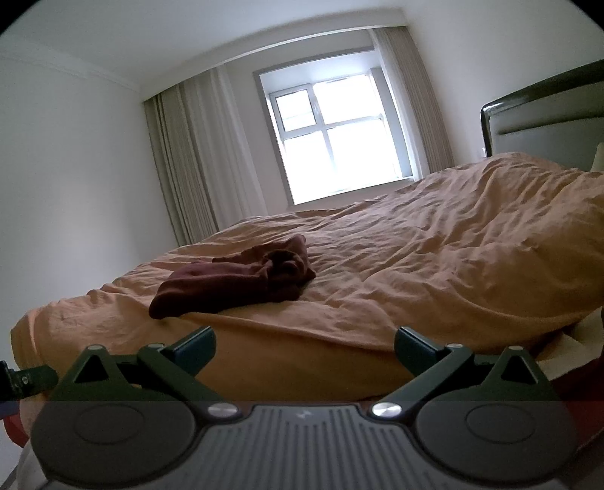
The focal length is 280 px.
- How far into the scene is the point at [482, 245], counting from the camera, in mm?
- Looks like 339 millimeters.
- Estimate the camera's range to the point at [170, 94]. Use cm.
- I'd say 258.3 centimeters.
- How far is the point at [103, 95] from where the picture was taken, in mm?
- Roughly 1816 millimeters from the viewpoint.
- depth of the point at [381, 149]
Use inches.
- 132.5 inches from the camera.
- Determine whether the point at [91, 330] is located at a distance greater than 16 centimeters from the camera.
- Yes
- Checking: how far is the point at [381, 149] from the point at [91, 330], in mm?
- Around 3640 millimeters.
